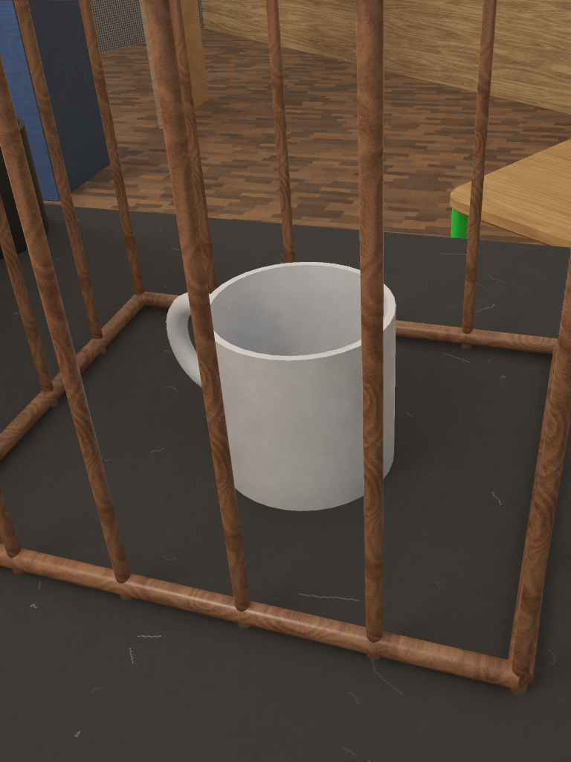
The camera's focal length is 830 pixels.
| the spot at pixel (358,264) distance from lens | 20.7in |
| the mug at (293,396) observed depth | 12.4in |
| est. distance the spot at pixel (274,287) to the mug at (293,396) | 2.9in |
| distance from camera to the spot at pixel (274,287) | 14.6in |
